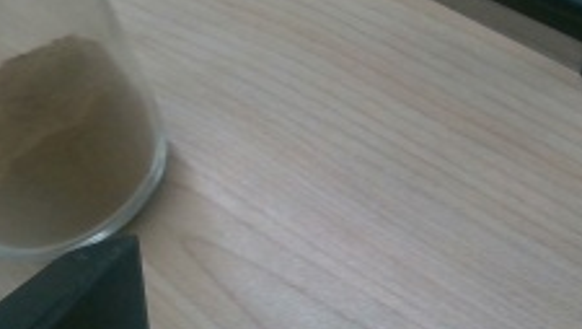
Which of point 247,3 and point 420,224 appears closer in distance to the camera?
point 420,224

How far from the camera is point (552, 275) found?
0.15 meters

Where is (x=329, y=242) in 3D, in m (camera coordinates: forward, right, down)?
(0.160, 0.011, 0.022)

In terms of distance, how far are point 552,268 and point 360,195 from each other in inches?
2.28

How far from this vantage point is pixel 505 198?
0.16 m

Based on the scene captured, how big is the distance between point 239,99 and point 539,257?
10.7 centimetres

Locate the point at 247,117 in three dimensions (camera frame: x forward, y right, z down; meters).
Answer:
(0.187, -0.014, -0.015)

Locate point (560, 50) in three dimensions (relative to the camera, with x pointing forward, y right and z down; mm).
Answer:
(186, 91, -39)

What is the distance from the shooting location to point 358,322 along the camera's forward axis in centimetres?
14.8

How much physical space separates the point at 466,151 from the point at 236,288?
80 millimetres

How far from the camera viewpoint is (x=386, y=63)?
19.2 centimetres

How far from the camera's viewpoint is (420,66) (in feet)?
0.62

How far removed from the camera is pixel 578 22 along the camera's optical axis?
0.18m

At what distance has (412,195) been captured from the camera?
0.16m

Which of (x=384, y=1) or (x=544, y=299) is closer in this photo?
(x=544, y=299)

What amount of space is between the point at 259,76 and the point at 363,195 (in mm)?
58

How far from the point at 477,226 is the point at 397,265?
26 mm

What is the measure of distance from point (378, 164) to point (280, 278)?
0.150ft

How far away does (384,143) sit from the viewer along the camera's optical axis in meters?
0.17

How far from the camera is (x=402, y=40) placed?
197mm
